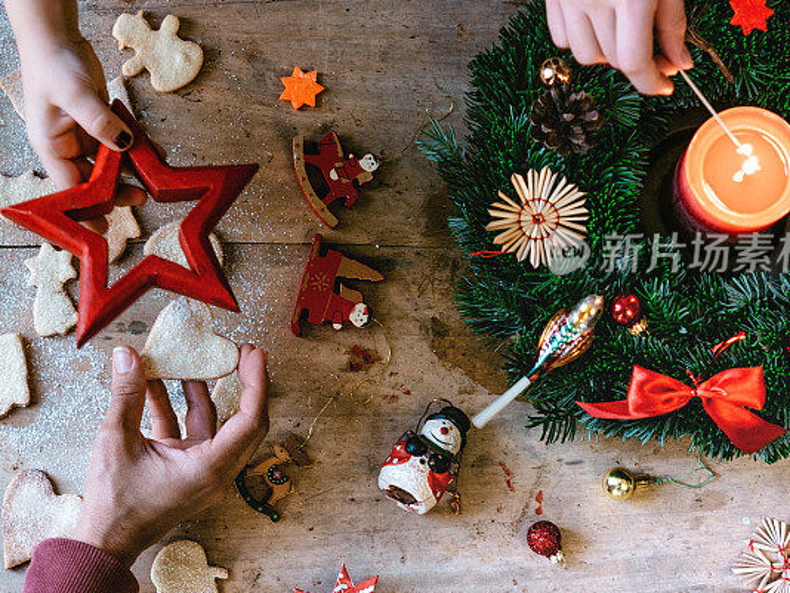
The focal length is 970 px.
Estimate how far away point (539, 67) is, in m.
0.566
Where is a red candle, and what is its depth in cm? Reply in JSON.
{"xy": [741, 172], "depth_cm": 54.2}
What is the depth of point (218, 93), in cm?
66.7
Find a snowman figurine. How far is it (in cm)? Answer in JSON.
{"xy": [426, 460], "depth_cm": 61.6}
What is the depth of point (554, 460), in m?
0.656
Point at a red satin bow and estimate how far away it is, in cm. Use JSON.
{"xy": [712, 397], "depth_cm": 55.8}
